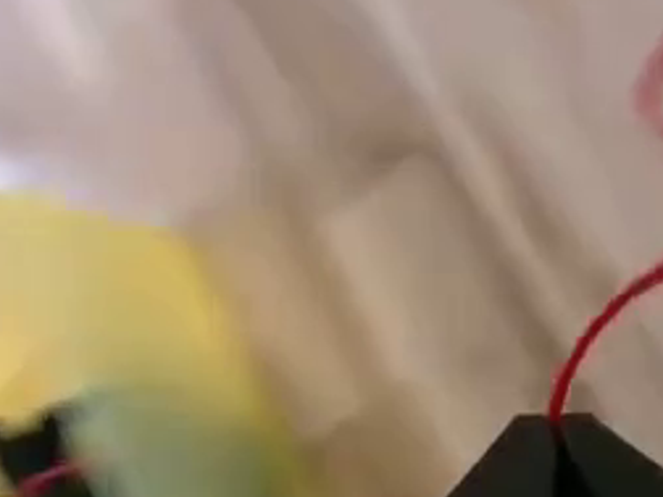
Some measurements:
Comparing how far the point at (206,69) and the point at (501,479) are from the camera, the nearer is the point at (501,479).
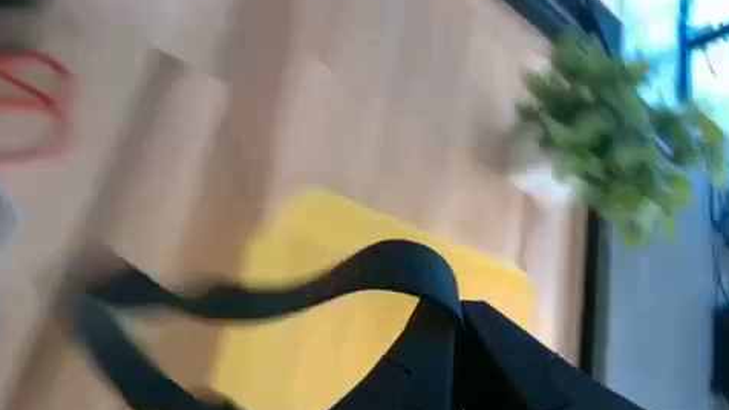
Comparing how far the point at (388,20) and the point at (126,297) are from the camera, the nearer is the point at (126,297).
